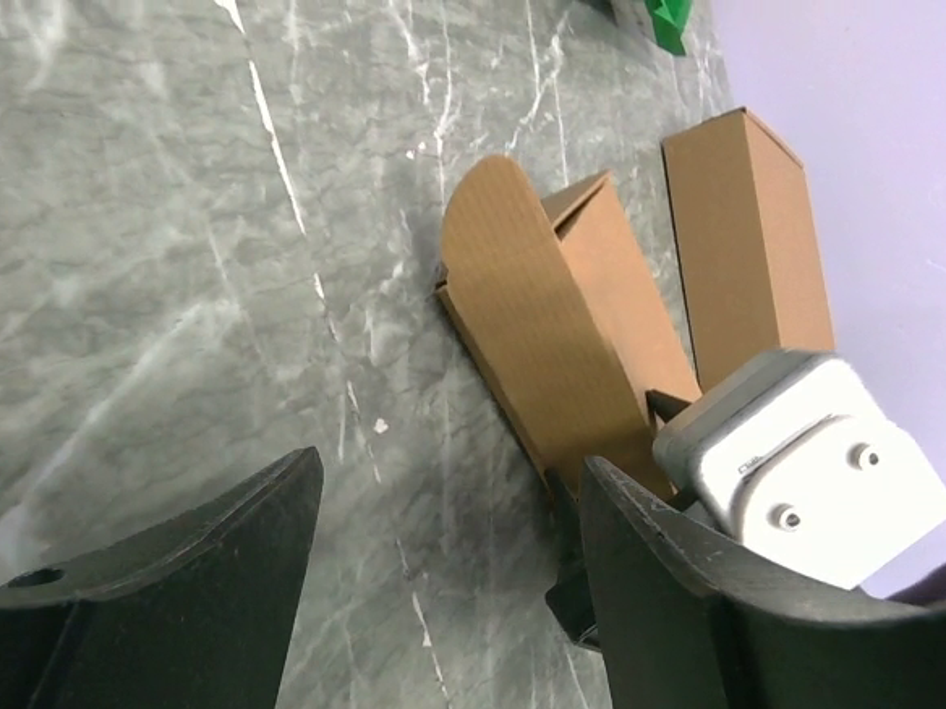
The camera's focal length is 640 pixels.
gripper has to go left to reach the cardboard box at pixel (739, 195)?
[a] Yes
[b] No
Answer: b
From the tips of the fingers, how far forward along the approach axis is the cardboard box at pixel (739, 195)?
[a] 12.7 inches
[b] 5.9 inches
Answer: a
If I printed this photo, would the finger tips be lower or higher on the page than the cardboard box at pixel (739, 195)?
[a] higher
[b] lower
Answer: b
